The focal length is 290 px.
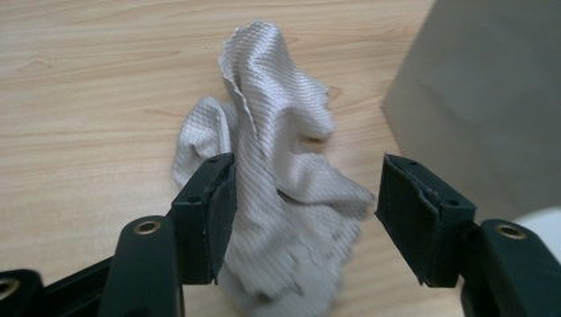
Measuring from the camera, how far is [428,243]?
0.240ft

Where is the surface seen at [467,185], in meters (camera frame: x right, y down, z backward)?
(0.093, 0.013, -0.142)

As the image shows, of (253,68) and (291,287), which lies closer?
(291,287)

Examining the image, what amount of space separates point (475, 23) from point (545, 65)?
3.8 centimetres

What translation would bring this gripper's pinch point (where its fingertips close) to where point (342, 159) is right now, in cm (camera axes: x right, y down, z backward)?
(3.0, -0.7, -7.3)

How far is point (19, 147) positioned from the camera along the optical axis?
17.5 centimetres

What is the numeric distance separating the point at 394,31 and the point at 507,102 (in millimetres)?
172

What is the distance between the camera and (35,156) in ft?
0.567

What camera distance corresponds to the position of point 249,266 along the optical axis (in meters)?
0.129

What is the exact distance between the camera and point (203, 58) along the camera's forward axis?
0.225m

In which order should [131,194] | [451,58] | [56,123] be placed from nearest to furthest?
[451,58] → [131,194] → [56,123]

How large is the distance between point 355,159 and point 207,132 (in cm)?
9.5

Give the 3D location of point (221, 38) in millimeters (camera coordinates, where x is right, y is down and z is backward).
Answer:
(-49, -100, -238)

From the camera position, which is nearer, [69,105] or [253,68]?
[253,68]

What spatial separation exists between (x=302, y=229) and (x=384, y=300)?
2.17 inches

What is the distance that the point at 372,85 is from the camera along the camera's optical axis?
223 millimetres

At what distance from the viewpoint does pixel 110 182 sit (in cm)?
16.8

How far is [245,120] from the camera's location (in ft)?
0.509

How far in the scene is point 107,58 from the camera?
0.218m

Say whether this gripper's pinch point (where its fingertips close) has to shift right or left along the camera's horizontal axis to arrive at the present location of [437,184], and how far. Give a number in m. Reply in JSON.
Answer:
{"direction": "right", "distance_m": 0.033}

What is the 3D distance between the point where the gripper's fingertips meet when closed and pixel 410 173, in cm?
4.1

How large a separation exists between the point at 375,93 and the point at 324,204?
10.6 cm

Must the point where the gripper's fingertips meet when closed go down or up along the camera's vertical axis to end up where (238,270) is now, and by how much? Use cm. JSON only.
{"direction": "down", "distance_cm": 4.3}

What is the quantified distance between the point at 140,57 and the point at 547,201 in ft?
0.836

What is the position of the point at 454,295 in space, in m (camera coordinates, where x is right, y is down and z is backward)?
(0.091, 0.072, -0.150)

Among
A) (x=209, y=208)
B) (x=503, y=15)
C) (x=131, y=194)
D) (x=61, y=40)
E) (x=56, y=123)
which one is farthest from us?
(x=61, y=40)

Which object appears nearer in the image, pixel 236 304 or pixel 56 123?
pixel 236 304
